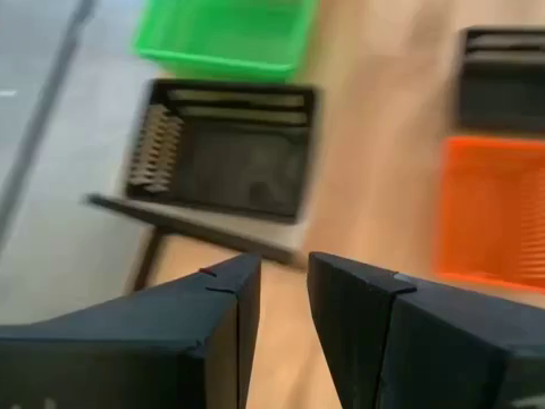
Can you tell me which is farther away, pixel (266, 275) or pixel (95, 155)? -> Pixel (95, 155)
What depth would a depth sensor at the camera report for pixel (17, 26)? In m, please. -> ~1.792 meters
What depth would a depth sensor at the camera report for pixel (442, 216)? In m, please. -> ~0.446 meters
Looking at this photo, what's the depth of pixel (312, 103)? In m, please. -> ~0.302 meters
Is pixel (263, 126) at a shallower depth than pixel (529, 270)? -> Yes
